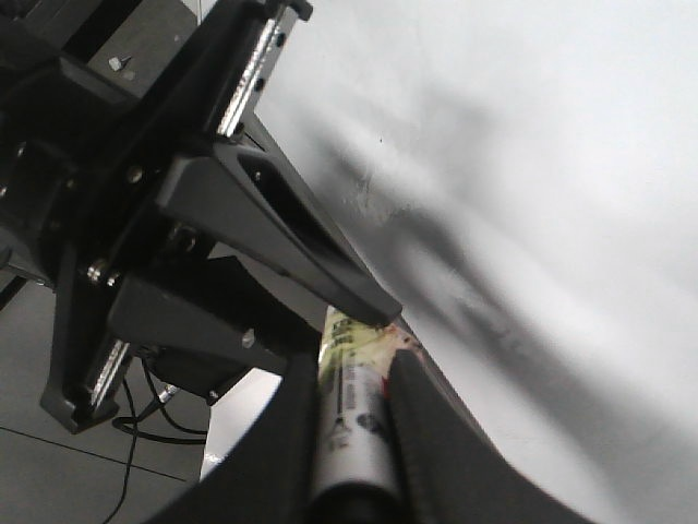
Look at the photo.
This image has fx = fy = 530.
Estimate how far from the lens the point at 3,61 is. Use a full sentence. The point at 3,61 is at a depth of 0.157 m.
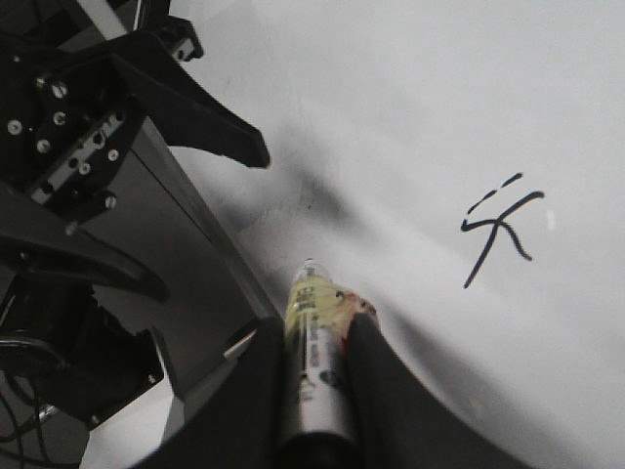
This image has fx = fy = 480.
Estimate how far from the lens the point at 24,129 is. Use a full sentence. The point at 24,129 is at a depth of 0.183 m.
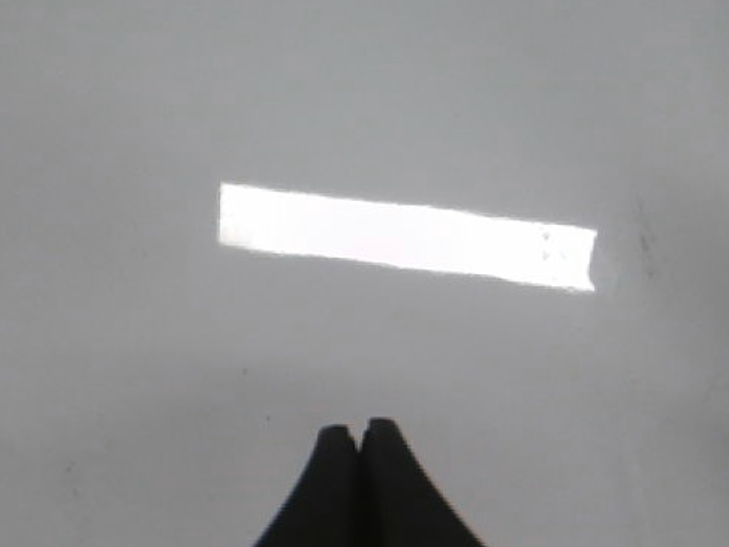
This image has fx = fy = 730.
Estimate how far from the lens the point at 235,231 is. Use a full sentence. The point at 235,231 is at a depth of 0.201 m.
